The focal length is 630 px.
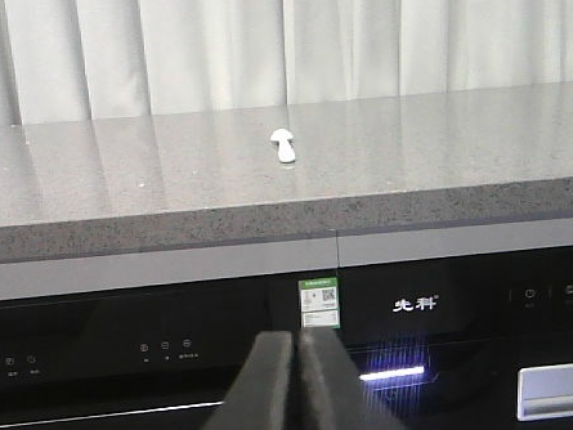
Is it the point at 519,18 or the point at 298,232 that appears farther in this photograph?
the point at 519,18

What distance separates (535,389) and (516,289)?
0.14m

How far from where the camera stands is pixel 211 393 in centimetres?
76.3

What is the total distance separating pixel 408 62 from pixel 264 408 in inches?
49.42

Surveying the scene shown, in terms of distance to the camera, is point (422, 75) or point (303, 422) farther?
point (422, 75)

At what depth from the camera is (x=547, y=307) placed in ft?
2.50

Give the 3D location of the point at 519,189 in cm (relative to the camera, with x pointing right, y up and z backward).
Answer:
(25.1, 2.7, -69.5)

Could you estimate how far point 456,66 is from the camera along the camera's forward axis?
1.30 metres

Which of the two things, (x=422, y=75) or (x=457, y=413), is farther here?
(x=422, y=75)

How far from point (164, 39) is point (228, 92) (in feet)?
0.52

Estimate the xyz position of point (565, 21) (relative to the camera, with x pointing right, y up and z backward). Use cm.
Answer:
(55.5, 38.5, -128.5)

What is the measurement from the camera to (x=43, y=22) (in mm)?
1225

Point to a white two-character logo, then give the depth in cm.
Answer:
(415,303), 75.0 cm

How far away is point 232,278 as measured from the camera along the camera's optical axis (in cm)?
72.5

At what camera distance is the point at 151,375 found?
0.76m

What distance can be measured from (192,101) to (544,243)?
0.78m

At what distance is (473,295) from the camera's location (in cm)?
75.1

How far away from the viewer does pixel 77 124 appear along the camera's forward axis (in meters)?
1.24
